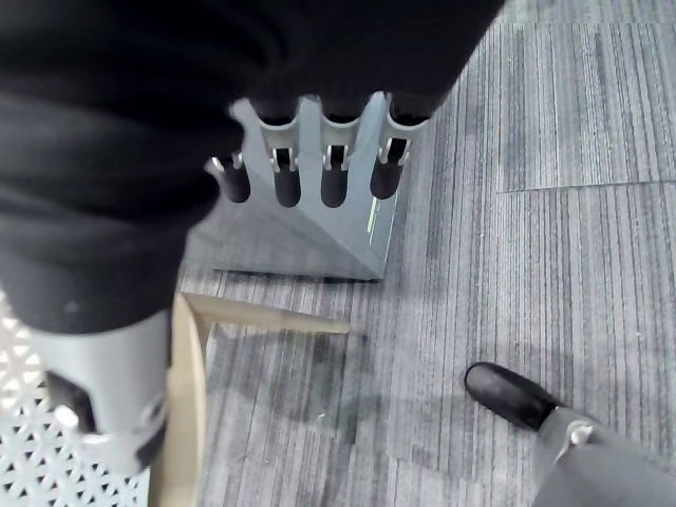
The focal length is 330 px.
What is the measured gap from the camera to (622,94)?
0.615 metres

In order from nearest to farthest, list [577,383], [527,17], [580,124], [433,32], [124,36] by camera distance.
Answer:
1. [124,36]
2. [433,32]
3. [577,383]
4. [580,124]
5. [527,17]

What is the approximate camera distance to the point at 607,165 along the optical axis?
598 mm

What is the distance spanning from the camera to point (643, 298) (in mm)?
535

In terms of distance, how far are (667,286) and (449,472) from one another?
46.8 centimetres

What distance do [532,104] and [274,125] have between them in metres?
0.746

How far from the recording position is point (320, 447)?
0.683 m

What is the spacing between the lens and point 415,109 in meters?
0.104

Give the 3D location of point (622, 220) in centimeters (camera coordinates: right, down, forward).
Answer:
(50.3, -9.0, 57.1)

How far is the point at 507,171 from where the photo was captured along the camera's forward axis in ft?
2.168

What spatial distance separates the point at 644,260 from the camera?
1.790 feet

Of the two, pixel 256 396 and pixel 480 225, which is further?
pixel 256 396

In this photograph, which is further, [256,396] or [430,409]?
[256,396]

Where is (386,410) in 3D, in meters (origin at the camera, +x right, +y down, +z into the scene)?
(0.108, 0.269, 0.645)

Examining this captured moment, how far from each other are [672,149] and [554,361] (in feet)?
1.381

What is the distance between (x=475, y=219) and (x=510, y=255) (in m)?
0.096

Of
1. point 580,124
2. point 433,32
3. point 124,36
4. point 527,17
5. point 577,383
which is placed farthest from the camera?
point 527,17

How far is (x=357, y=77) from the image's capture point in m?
0.073

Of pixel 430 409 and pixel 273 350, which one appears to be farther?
pixel 273 350

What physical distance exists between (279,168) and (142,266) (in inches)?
4.81

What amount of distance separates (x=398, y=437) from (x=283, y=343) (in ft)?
1.035

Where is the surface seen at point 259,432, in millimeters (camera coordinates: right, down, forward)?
(-161, 362, 749)

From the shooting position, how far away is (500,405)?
52.3 cm
